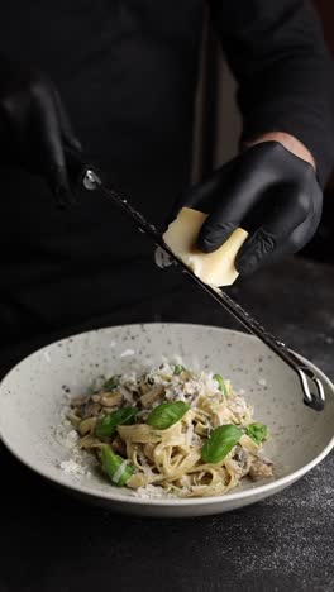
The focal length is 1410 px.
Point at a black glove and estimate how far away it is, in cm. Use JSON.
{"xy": [259, 204], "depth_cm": 118.9}
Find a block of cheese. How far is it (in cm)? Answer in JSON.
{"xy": [201, 261], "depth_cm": 113.9}
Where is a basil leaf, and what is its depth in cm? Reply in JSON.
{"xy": [167, 414], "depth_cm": 110.9}
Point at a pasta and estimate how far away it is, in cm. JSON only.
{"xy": [171, 431], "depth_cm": 111.7}
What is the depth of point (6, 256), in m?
1.55
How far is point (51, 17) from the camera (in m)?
1.47
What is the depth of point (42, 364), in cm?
123.7
